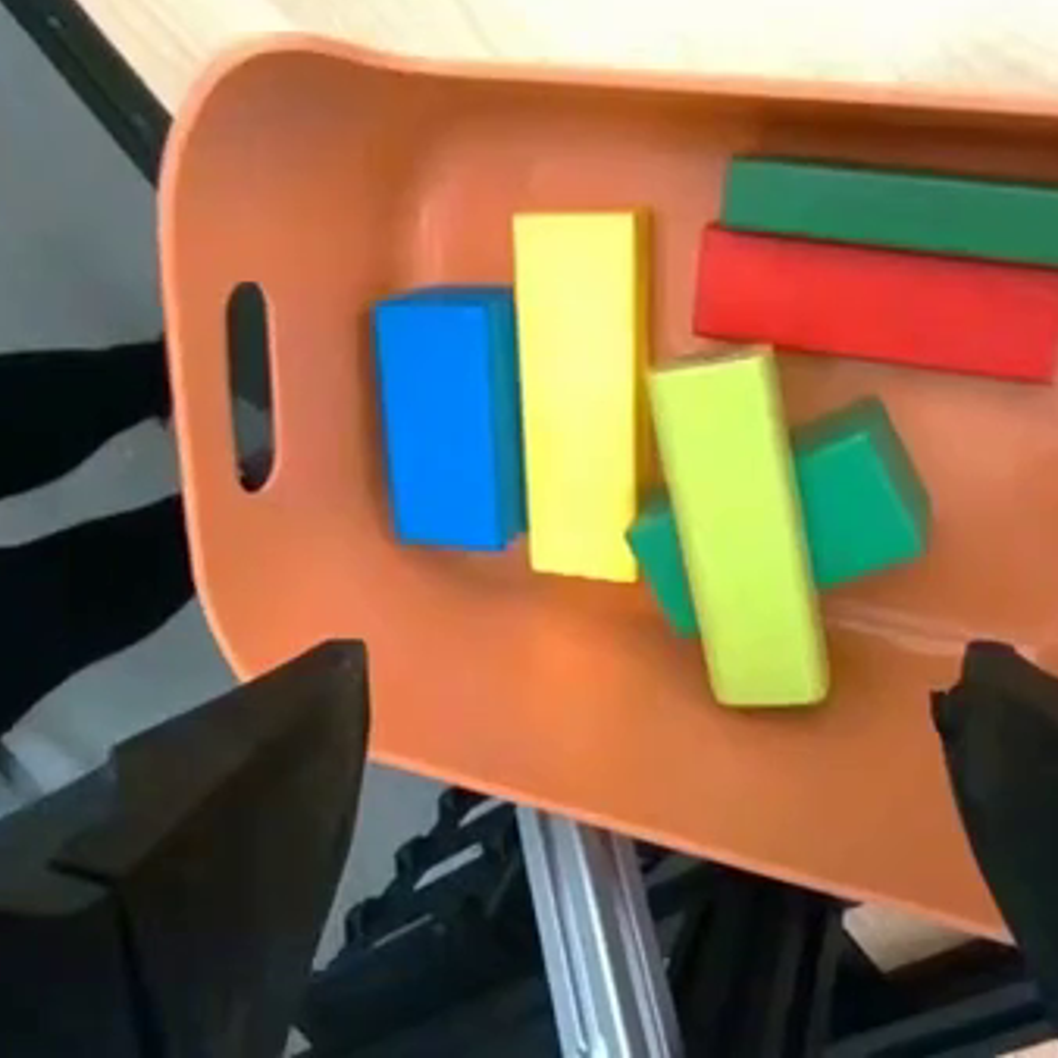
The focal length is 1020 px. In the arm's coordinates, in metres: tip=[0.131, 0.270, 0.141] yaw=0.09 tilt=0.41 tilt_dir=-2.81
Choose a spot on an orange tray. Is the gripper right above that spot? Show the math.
Orange tray: pixel (317, 151)
Spot straight below the gripper: (851, 351)
Gap right in the image ≈ -0.111 m
Gap up in the image ≈ 0.037 m
Image right, in the arm's axes = (cos(yaw), sin(yaw)) = (cos(0.09), sin(0.09)) = (0.996, 0.090)
Image up, in the arm's axes = (-sin(yaw), cos(yaw)) = (-0.090, 0.996)
Move = gap right · image right + gap up · image up = -0.111 · (0.996, 0.090) + 0.037 · (-0.090, 0.996) = (-0.114, 0.027) m
Goal = tip + move = (0.131, 0.270) + (-0.114, 0.027) = (0.017, 0.297) m
Length of the move = √((-0.114)² + 0.027²) = 0.117 m
Lined up (within 0.02 m)? 0.117 ≥ 0.02, so no
